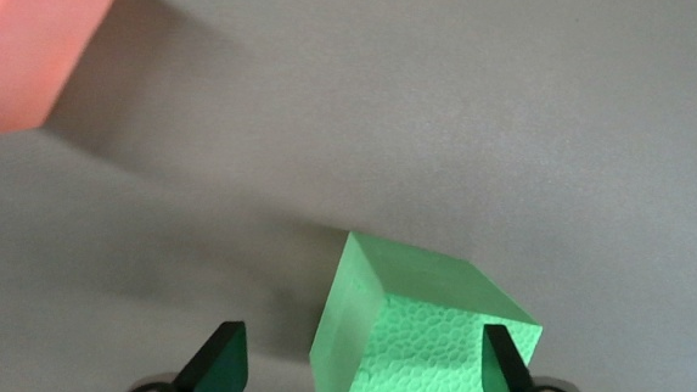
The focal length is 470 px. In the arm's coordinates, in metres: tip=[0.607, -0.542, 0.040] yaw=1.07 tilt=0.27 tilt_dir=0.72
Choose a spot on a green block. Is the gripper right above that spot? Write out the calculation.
Green block: pixel (395, 352)
Spot straight below the gripper: (363, 356)
Gap right in the image ≈ 0.006 m
Gap up in the image ≈ 0.011 m
Image right, in the arm's axes = (cos(yaw), sin(yaw)) = (cos(1.07), sin(1.07)) = (0.480, 0.877)
Image up, in the arm's axes = (-sin(yaw), cos(yaw)) = (-0.877, 0.480)
Move = gap right × image right + gap up × image up = 0.006 × (0.480, 0.877) + 0.011 × (-0.877, 0.480) = (-0.007, 0.011) m
New position = tip + move = (0.607, -0.542) + (-0.007, 0.011) = (0.600, -0.531) m
Length of the move = √((-0.007)² + 0.011²) = 0.013 m
Lined up (within 0.02 m)? 0.013 < 0.02, so yes
